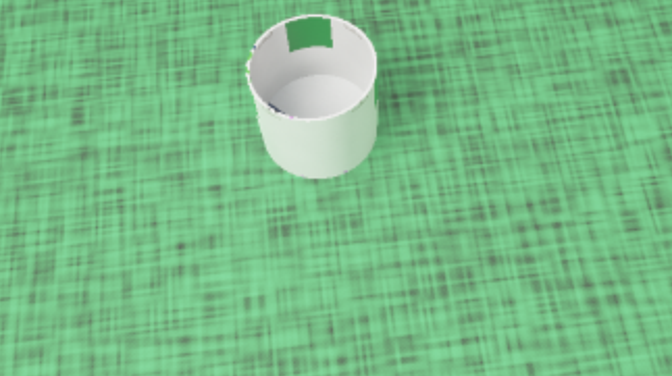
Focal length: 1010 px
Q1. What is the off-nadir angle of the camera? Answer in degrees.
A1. 29 degrees

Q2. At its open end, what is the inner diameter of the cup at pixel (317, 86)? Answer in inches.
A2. 2 in

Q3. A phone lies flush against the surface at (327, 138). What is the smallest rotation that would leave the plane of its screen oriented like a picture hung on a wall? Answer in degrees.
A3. 1 degree

